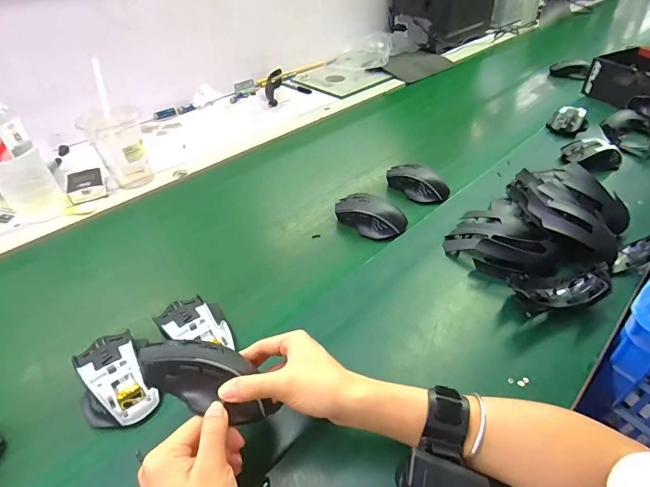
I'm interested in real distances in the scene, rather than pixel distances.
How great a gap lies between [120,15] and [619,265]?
1.00 m

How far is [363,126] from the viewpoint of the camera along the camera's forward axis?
918 millimetres

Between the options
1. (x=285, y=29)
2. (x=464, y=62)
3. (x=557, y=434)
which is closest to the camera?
(x=557, y=434)

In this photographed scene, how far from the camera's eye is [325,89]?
1.06m

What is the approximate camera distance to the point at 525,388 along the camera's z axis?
40.6cm

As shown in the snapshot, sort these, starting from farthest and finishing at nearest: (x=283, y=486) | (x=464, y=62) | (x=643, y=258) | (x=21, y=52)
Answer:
1. (x=464, y=62)
2. (x=21, y=52)
3. (x=643, y=258)
4. (x=283, y=486)

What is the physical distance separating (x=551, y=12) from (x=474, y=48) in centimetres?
76.6

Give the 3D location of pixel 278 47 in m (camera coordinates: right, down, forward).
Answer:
(-0.121, -0.530, 1.089)

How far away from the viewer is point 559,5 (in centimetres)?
162.0

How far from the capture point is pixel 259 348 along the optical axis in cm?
39.5

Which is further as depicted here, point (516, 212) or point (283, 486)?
point (516, 212)

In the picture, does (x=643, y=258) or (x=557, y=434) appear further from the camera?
(x=643, y=258)

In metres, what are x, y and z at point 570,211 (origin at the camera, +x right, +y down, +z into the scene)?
(0.338, -0.044, 0.517)

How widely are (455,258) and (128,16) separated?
0.80 m

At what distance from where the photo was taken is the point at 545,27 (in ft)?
5.58

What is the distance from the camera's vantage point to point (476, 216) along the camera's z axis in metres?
0.59

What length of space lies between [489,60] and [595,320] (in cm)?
136.0

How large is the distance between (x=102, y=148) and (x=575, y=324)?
75.3 cm

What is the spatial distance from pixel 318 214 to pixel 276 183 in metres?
0.16

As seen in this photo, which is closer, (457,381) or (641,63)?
(457,381)

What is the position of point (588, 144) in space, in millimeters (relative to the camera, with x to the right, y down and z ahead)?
(508, -191, 719)

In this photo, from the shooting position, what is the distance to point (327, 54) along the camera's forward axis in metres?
1.17

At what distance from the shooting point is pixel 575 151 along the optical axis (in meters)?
0.71
